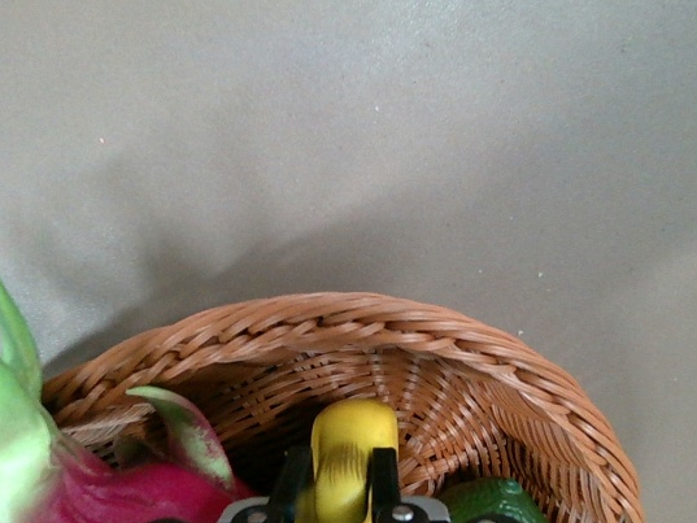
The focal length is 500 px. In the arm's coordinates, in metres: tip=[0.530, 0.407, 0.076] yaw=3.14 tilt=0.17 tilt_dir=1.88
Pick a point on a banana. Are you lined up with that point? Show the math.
Banana: pixel (343, 488)
Where the gripper would land: (342, 475)
Gap right in the picture ≈ 0.001 m
Gap up in the picture ≈ 0.006 m (measured parallel to the ground, though from here the point appears below the landing spot)
Picture right, in the arm's axes = (cos(yaw), sin(yaw)) = (cos(3.14), sin(3.14)) = (-1.000, 0.002)
Picture up, in the arm's axes = (-sin(yaw), cos(yaw)) = (-0.002, -1.000)
Move = gap right · picture right + gap up · picture up = 0.001 · (-1.000, 0.002) + 0.006 · (-0.002, -1.000) = (-0.001, -0.006) m
New position = tip + move = (0.530, 0.407) + (-0.001, -0.006) = (0.529, 0.401) m
Length of the move = √((-0.001)² + (-0.006)²) = 0.006 m
Lined up (within 0.02 m)? 0.006 < 0.02, so yes
